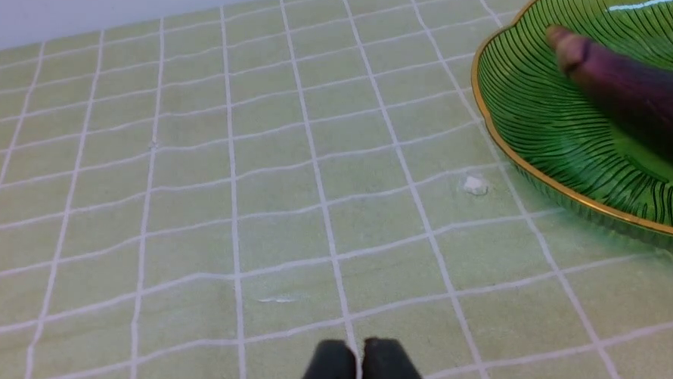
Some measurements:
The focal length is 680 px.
How far from the camera would you say the spot at pixel [177, 206] is? Measure in mm. Answer in JSON. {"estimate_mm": 353}
how far the spot at pixel [634, 23] from the spot at pixel [571, 258]
Measure in mm. Answer in JSON. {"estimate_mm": 158}
Check which of the spot at pixel [634, 23] and the spot at pixel [621, 200] is farther from the camera. Answer in JSON. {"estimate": "spot at pixel [634, 23]"}
In this photo, does the spot at pixel [155, 349] lie less than 200 millimeters from the point the shot was taken from? Answer in JSON. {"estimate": false}
